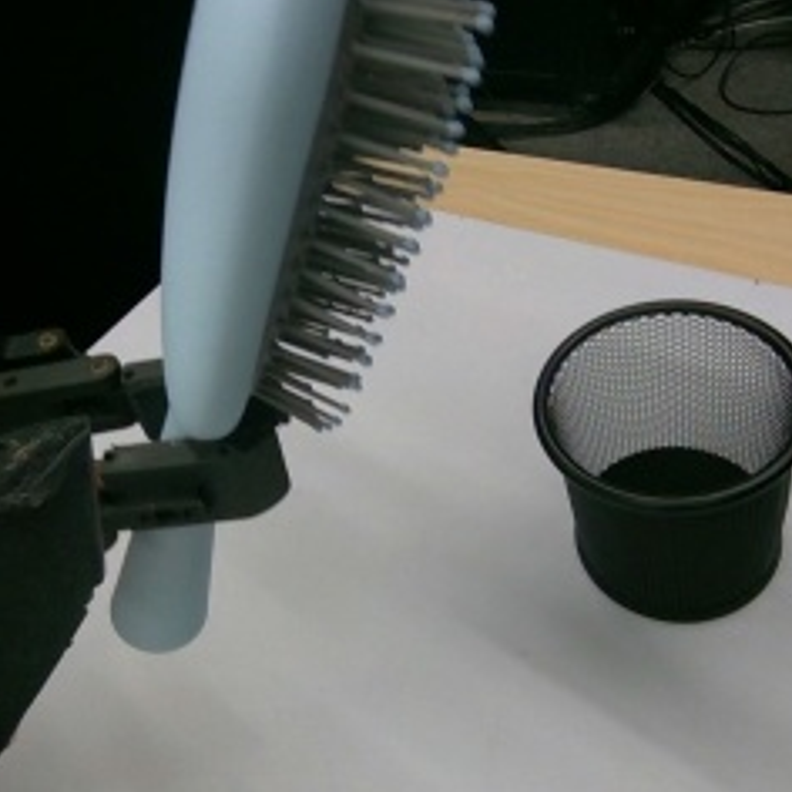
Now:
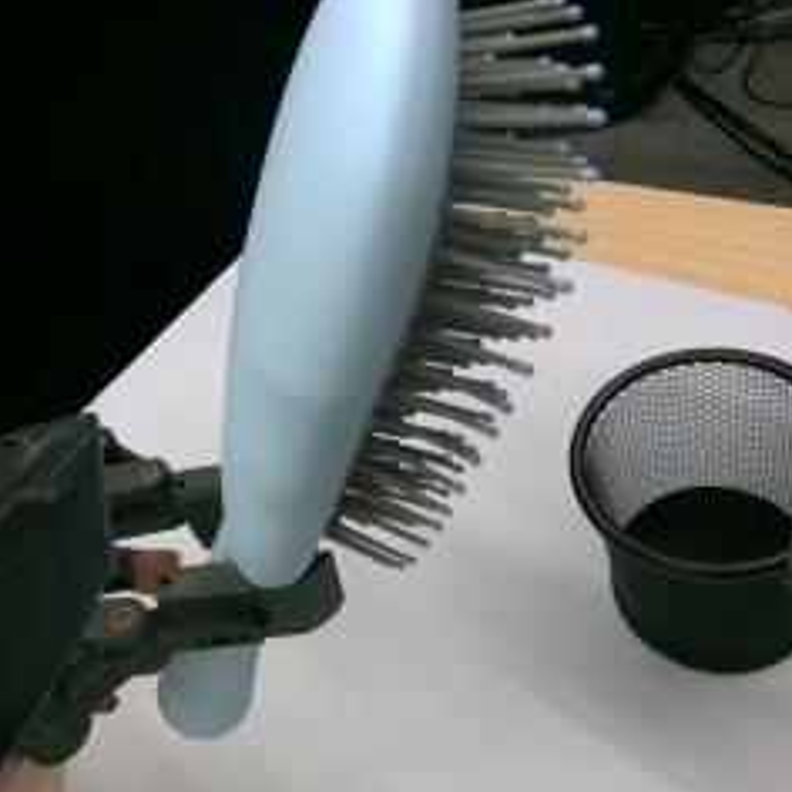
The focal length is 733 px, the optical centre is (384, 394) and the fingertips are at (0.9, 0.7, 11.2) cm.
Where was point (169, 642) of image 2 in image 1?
[112, 520]
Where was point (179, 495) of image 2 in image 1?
[128, 384]
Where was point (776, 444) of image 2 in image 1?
[743, 401]
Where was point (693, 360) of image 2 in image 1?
[658, 310]
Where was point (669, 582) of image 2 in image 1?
[627, 519]
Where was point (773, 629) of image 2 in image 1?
[729, 573]
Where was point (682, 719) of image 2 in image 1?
[643, 673]
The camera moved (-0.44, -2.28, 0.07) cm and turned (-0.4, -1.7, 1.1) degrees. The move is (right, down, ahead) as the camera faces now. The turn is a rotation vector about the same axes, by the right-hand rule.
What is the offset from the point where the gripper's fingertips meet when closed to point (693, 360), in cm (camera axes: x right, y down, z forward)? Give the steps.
Same point in image 1: (658, 310)
Lens distortion: small
Corrected for the turn = (658, 310) rotated by (0.4, 1.7, -1.1) degrees = (682, 298)
Disparity in y = 298 - 360 = -62 px
Pixels from centre = 298 - 394 = -96 px
Depth = (focal length * move down - pixels from centre * move ahead) / disparity = (733 * (-2.28) - (-96) * 0.07) / (-62) = (-1671.24 - (-6.72)) / (-62) = -1664.52 / (-62) = 26.8 cm
Right of the camera = (x - centre x) * depth / focal length = (693 - 384) * 26.8 / 733 = 11.3 cm
Down from the camera = (y - centre y) * depth / focal length = (360 - 394) * 26.8 / 733 = -1.2 cm
From the fingertips = (right, down, depth) - fingertips = (11.3, -1.2, 26.8) - (0.9, 0.7, 11.2) = (10.4, -1.9, 15.6) cm
Is that point where the fingertips would close? no
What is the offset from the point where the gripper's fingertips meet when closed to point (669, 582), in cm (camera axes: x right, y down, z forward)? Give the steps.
Same point in image 1: (627, 519)
Lens distortion: small
Corrected for the turn = (627, 519) rotated by (0.4, 1.7, -1.1) degrees = (653, 510)
Disparity in y = 510 - 582 = -72 px
Pixels from centre = 510 - 394 = 116 px
Depth = (focal length * move down - pixels from centre * move ahead) / disparity = (733 * (-2.28) - 116 * 0.07) / (-72) = (-1671.24 - 8.12) / (-72) = -1679.36 / (-72) = 23.3 cm
Right of the camera = (x - centre x) * depth / focal length = (669 - 384) * 23.3 / 733 = 9.1 cm
Down from the camera = (y - centre y) * depth / focal length = (582 - 394) * 23.3 / 733 = 6.0 cm
From the fingertips = (right, down, depth) - fingertips = (9.1, 6.0, 23.3) - (0.9, 0.7, 11.2) = (8.2, 5.3, 12.1) cm
Is that point where the fingertips would close? no
